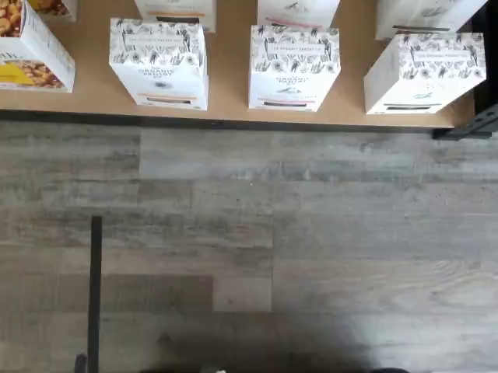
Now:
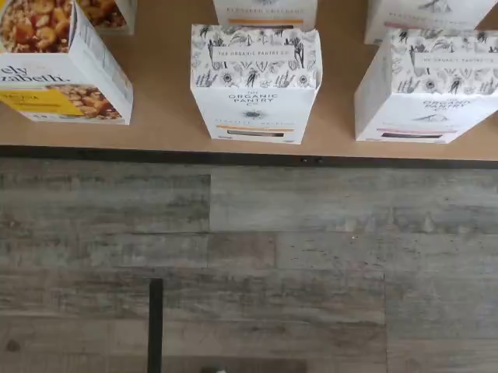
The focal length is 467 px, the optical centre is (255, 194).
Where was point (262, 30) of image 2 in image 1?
[161, 23]
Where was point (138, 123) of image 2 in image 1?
[78, 92]
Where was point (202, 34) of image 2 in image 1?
[118, 25]
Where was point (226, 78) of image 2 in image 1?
[134, 57]
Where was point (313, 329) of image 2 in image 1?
[219, 253]
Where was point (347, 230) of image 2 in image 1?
[246, 178]
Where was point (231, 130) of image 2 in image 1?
[150, 98]
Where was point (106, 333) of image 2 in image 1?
[57, 257]
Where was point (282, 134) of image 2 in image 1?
[189, 102]
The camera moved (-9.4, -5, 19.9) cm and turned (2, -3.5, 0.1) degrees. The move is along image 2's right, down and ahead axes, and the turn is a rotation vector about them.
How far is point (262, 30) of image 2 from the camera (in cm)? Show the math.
Same point in image 1: (161, 23)
Lens distortion: small
Without the rotation = (161, 23) rotated by (-2, 3.5, -0.1) degrees = (191, 43)
Disparity in x = 191 - 262 = -71 px
Pixels from centre = 191 - 255 = -64 px
Depth = (focal length * move right - pixels from centre * move ahead) / disparity = (467 * (-9.4) - (-64) * 19.9) / (-71) = (-4389.8 - (-1273.6)) / (-71) = -3116.2 / (-71) = 43.9 cm
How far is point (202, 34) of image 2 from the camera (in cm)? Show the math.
Same point in image 1: (118, 25)
Lens distortion: small
Without the rotation = (118, 25) rotated by (-2, 3.5, -0.1) degrees = (150, 46)
Disparity in x = 150 - 202 = -52 px
Pixels from centre = 150 - 255 = -105 px
Depth = (focal length * move right - pixels from centre * move ahead) / disparity = (467 * (-9.4) - (-105) * 19.9) / (-52) = (-4389.8 - (-2089.5)) / (-52) = -2300.3 / (-52) = 44.2 cm
